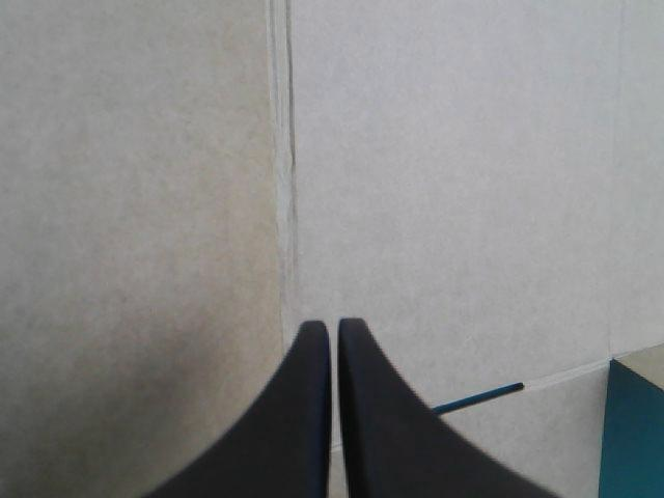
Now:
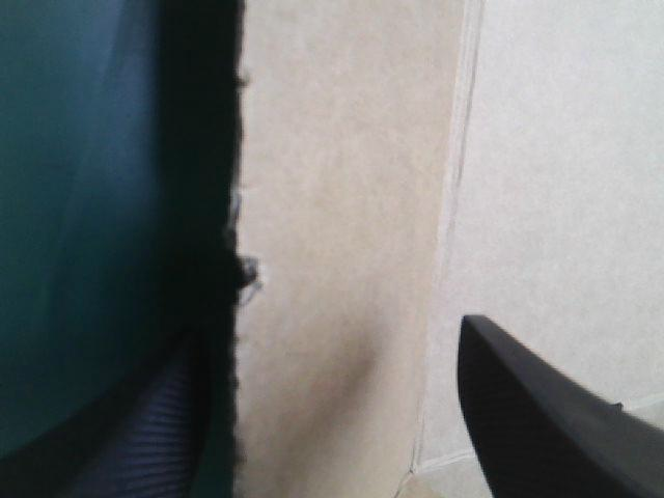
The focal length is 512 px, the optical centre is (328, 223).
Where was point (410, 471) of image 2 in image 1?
hidden
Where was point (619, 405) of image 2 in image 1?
[519, 385]
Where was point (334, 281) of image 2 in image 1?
[92, 253]
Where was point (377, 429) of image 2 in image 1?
[199, 409]
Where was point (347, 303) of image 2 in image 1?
[118, 276]
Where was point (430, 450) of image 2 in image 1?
hidden
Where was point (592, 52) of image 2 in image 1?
[420, 37]
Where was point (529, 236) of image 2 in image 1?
[383, 217]
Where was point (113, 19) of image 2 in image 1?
out of view
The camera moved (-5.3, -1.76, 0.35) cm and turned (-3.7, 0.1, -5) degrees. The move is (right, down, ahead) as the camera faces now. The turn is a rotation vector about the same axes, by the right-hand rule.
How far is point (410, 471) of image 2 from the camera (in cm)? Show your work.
In image 1: hidden, so can't triangulate
Estimated depth ≈ 19.0 cm
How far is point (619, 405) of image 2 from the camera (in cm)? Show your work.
In image 1: (519, 385)
Lens distortion: small
Corrected for the turn = (519, 385) rotated by (3.7, -0.1, 5) degrees = (501, 365)
Parallax in x = 501 - 619 = -118 px
Pixels from centre = 501 - 328 = 173 px
Depth = (focal length * move right - pixels from centre * move ahead) / parallax = (512 * (-5.3) - 173 * 0.35) / (-118) = (-2713.6 - 60.55) / (-118) = -2774.15 / (-118) = 23.5 cm
